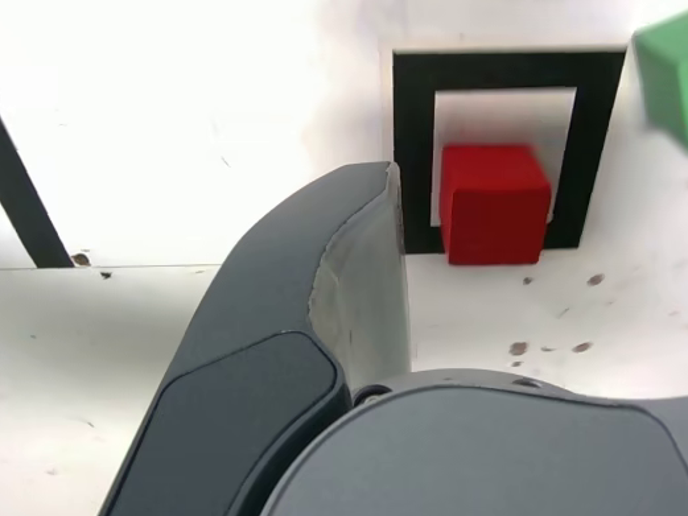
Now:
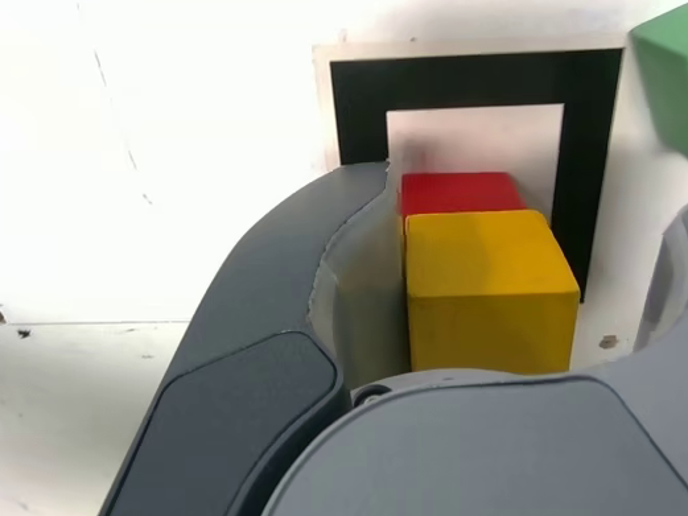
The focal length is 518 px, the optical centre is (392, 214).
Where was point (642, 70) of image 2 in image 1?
[640, 65]
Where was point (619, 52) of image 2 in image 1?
[624, 51]
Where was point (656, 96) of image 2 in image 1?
[650, 87]
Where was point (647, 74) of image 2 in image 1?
[644, 69]
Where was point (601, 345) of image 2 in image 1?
[588, 282]
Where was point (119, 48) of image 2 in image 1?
[215, 35]
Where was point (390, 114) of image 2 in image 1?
[437, 93]
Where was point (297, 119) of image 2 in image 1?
[360, 97]
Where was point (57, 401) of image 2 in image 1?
[128, 333]
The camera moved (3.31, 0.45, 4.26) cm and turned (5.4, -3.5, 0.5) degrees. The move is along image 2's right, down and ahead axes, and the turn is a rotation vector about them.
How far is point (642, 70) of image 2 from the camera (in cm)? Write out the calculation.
Same point in image 1: (640, 65)
Lens distortion: small
With the camera's turn undone = (640, 65) rotated by (-5.4, 3.5, -0.5) degrees = (673, 111)
Disparity in y = 111 - 70 = 41 px
Pixels from centre = 111 - 214 = -103 px
Depth = (focal length × move down - pixels from centre × move ahead) / disparity = (518 × 0.45 - (-103) × 4.26) / 41 = (233.1 - (-438.78)) / 41 = 671.88 / 41 = 16.4 cm
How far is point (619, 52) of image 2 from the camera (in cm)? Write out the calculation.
Same point in image 1: (624, 51)
Lens distortion: small
With the camera's turn undone = (624, 51) rotated by (-5.4, 3.5, -0.5) degrees = (655, 97)
Disparity in y = 97 - 52 = 45 px
Pixels from centre = 97 - 214 = -117 px
Depth = (focal length × move down - pixels from centre × move ahead) / disparity = (518 × 0.45 - (-117) × 4.26) / 45 = (233.1 - (-498.42)) / 45 = 731.52 / 45 = 16.3 cm
